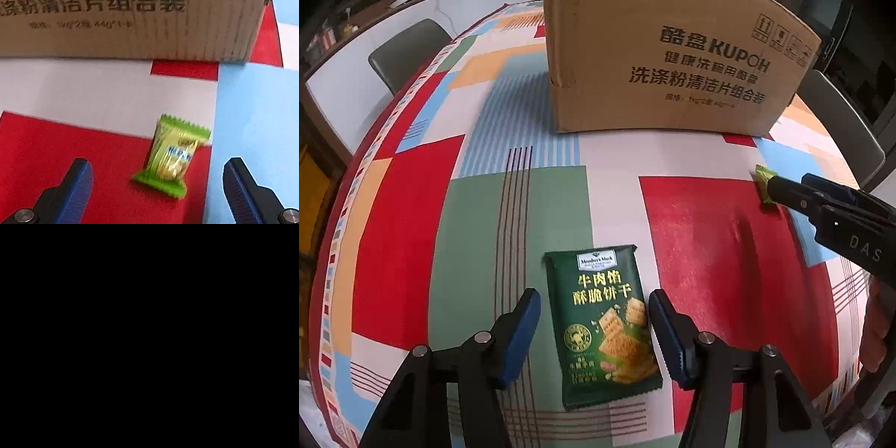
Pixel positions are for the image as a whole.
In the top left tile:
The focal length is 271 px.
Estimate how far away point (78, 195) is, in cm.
9.8
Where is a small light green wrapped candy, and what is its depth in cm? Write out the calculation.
Pixel: (172, 156)
Opposite edges: (157, 190), (187, 121)
Apparent span = sqrt((187 - 157)^2 + (190 - 121)^2) = 75 px
Actual span: about 4.3 cm
Distance = focal length * actual span / apparent span = 271 * 4.3 / 75 = 15.5 cm
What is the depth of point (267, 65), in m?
0.187
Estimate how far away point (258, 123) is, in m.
0.162
